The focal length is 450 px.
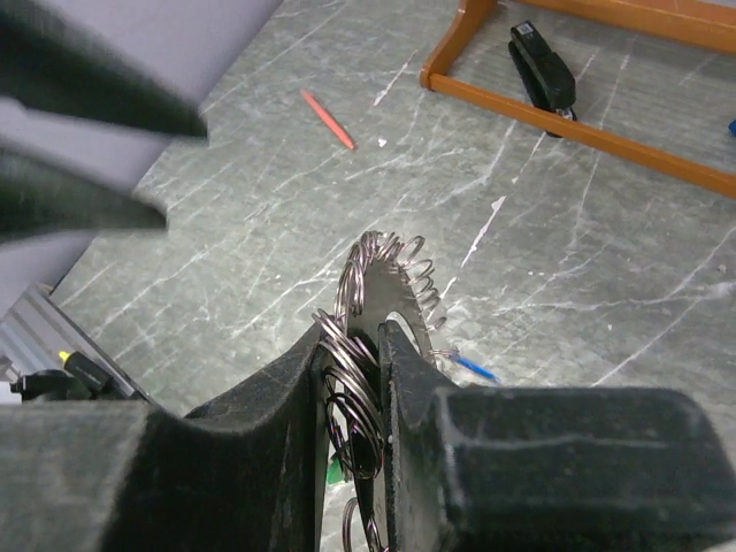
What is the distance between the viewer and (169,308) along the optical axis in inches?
23.54

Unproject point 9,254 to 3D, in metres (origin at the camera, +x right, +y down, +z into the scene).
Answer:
(-0.527, -0.026, 0.643)

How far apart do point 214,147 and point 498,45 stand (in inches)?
16.97

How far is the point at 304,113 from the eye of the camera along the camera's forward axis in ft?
2.146

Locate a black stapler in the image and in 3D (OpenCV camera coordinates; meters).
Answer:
(542,71), at (0.187, -0.226, 0.506)

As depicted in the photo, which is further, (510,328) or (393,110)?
(393,110)

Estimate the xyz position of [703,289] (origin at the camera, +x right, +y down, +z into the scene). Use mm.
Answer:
(318, 16, 436)

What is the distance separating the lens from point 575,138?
1.702 ft

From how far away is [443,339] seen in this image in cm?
48.6

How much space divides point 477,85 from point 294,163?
265 mm

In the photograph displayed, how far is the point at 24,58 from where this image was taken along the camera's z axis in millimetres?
104

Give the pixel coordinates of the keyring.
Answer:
(373, 270)

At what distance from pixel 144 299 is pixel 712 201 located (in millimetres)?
691

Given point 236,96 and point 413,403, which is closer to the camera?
point 413,403

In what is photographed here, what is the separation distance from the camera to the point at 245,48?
74.3 cm

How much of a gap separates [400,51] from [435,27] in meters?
0.060

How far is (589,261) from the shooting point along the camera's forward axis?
47.4cm

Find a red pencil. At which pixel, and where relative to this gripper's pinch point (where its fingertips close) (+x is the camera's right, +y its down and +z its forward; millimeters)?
(329, 120), offset (-63, -230, 481)

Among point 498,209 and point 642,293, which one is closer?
point 642,293

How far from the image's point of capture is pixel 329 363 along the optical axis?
0.419ft
